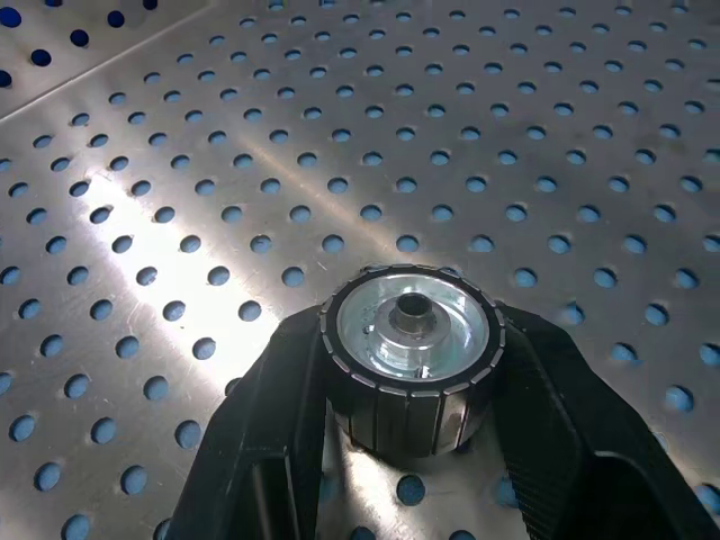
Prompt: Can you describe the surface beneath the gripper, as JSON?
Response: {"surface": "shiny metal sheet", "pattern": "rows of holes"}

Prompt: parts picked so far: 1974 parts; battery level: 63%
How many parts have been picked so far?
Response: So far, 1974 parts have been picked.

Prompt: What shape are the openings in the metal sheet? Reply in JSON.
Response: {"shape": "round"}

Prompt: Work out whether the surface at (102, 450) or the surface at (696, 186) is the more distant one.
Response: The surface at (696, 186)

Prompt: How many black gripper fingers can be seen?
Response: Two fingers

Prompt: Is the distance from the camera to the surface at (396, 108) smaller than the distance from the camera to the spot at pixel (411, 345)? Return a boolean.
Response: False

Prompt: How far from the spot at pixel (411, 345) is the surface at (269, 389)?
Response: 1.1 in

